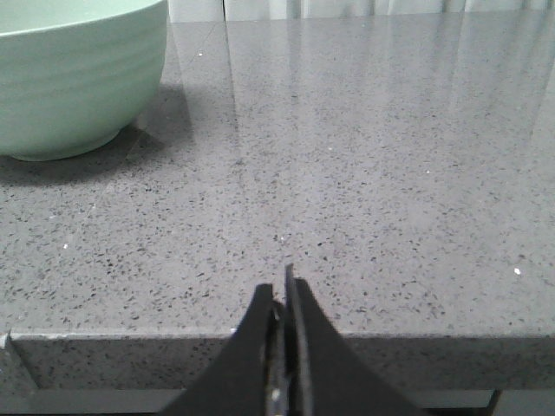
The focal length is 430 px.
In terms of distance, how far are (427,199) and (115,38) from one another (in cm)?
20.6

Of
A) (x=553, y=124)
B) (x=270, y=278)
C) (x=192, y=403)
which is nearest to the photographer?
(x=192, y=403)

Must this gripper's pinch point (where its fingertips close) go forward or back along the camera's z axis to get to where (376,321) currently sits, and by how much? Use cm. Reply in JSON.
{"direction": "forward", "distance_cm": 6.3}

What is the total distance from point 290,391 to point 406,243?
5.43 inches

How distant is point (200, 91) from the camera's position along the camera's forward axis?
1.403 feet

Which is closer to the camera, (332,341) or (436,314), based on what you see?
(332,341)

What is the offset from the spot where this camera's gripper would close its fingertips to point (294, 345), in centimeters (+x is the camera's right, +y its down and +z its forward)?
(0.1, -0.2, -2.9)

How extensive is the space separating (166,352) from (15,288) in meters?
0.084

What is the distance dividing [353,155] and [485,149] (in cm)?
9.2

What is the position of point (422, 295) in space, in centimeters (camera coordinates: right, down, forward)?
(6.6, 4.3, 19.1)

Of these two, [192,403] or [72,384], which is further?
[72,384]

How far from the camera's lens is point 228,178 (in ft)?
0.923

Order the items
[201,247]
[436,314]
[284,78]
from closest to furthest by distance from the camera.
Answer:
1. [436,314]
2. [201,247]
3. [284,78]

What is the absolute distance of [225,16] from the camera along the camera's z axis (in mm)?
710

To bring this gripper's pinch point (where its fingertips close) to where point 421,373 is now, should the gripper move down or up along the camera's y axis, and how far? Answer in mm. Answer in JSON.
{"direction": "down", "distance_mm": 42}

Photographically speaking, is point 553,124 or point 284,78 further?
point 284,78

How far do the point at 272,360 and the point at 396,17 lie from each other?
705mm

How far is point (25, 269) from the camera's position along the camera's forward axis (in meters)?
0.215

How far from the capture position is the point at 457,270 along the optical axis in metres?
0.202

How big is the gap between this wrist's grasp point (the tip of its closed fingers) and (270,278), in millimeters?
86

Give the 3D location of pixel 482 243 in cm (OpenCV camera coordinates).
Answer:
(10.5, 2.3, 21.8)

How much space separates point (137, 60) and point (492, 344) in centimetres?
25.1

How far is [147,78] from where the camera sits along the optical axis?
297 mm

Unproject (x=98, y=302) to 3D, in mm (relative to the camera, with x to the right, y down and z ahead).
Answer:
(-79, 47, 194)

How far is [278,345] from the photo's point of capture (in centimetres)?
9.5

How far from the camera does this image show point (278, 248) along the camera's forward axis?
22.1 centimetres

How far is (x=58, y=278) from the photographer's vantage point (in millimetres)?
208
